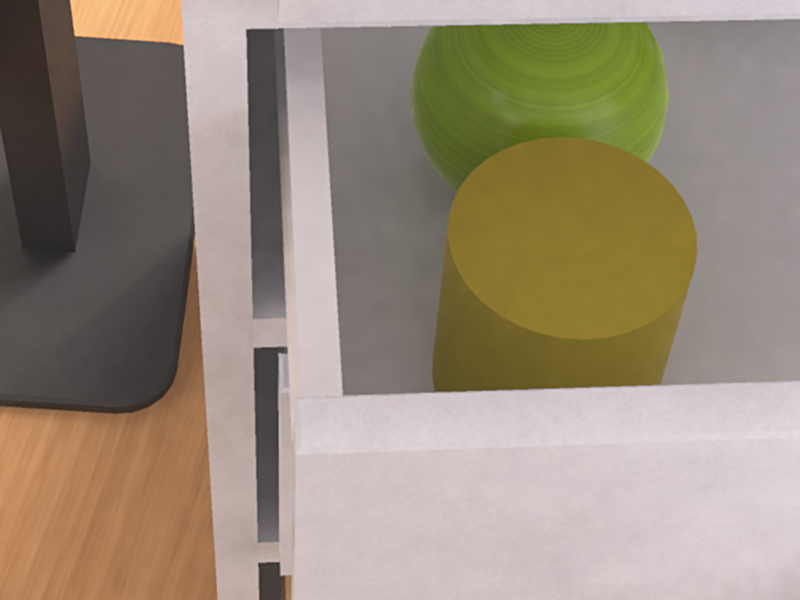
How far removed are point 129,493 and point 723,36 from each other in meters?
0.42

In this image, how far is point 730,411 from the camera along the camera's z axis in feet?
1.19

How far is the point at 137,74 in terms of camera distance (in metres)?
1.01

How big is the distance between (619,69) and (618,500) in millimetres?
133

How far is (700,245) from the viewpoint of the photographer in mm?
511

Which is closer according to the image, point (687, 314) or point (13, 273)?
point (687, 314)

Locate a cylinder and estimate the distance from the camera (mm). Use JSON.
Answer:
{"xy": [562, 271], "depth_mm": 434}

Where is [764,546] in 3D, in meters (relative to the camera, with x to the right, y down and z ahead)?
(0.073, 0.049, 0.397)

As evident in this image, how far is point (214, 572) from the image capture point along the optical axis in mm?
865

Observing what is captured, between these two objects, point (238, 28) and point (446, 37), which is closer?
point (238, 28)

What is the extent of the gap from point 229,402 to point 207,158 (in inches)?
4.06

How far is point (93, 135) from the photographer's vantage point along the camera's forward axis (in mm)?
986

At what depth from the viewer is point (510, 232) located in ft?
1.44

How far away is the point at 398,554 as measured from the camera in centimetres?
38.9

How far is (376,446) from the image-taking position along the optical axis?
35.6cm

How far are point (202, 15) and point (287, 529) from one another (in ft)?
0.66

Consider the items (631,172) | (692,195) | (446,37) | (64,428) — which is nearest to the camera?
(631,172)

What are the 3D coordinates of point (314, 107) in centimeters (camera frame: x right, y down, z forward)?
(-1.8, -4.1, 42.4)
